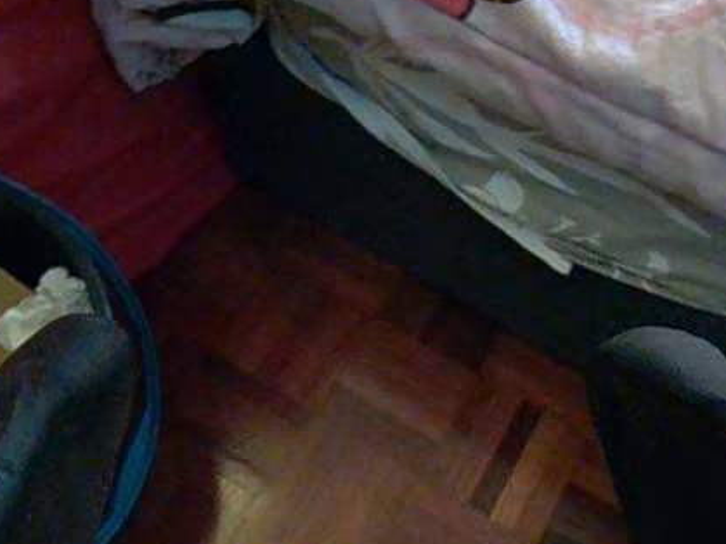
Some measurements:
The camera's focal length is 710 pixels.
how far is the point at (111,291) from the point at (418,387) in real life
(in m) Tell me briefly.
Roughly 0.375 m.

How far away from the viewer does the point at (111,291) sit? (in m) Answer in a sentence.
It's 0.478 m away.

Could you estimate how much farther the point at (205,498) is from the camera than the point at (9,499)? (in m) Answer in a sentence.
Depth difference is 0.627 m.

